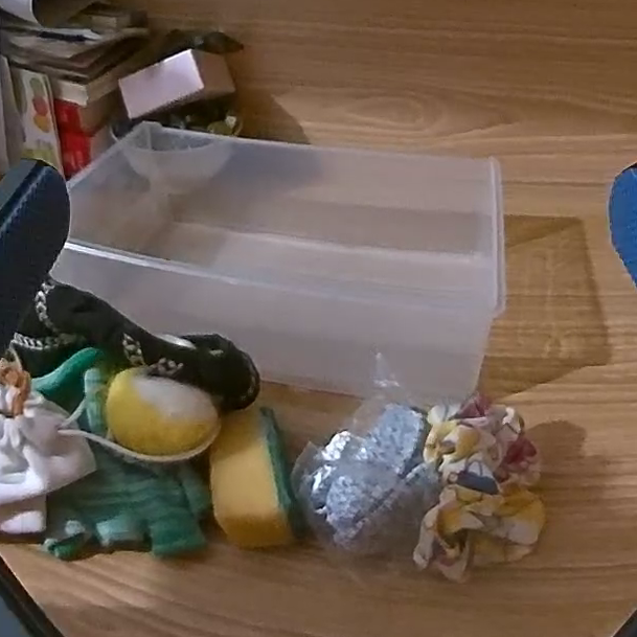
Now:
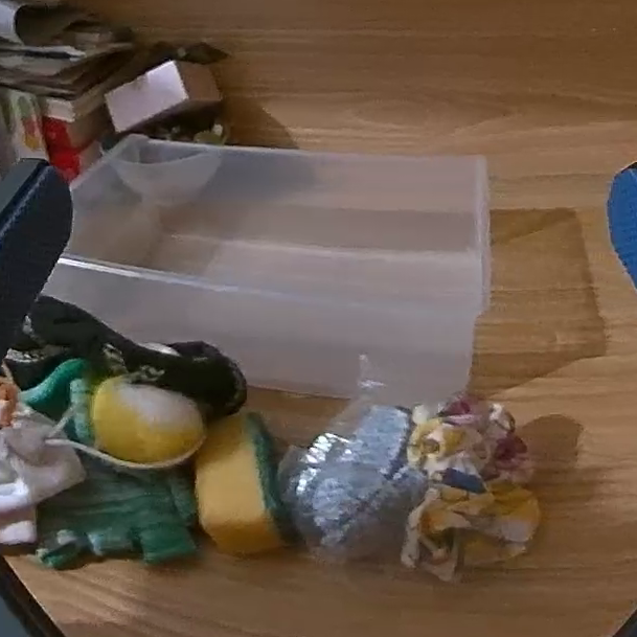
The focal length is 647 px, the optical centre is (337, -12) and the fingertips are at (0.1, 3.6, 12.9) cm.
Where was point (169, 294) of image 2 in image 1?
[175, 284]
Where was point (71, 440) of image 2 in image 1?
[83, 430]
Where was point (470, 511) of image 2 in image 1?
[483, 512]
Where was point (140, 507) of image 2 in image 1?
[150, 499]
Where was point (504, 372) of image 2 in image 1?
[510, 376]
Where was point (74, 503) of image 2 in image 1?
[84, 494]
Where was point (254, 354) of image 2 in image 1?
[267, 348]
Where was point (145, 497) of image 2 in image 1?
[156, 489]
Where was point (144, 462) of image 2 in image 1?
[157, 455]
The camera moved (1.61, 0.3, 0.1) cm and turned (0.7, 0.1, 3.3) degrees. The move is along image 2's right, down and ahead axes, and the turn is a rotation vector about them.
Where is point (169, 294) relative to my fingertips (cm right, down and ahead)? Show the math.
Match in image 1: (175, 284)
Lens distortion: too large to triangulate
Depth by eye ≈ 28.6 cm
Right of the camera ≈ -8.3 cm
Down from the camera ≈ 15.1 cm
From the fingertips = (right, down, depth) - fingertips = (-8.3, 15.1, 28.6) - (0.1, 3.6, 12.9) = (-8.4, 11.5, 15.7) cm
Would closing now pinch that exact spot? no
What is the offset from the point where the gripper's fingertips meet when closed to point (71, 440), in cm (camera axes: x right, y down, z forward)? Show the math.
Match in image 1: (83, 430)
Lens distortion: too large to triangulate
Depth by eye ≈ 21.2 cm
Right of the camera ≈ -11.5 cm
Down from the camera ≈ 19.7 cm
From the fingertips = (right, down, depth) - fingertips = (-11.5, 19.7, 21.2) - (0.1, 3.6, 12.9) = (-11.6, 16.1, 8.3) cm
Would closing now pinch that exact spot? no
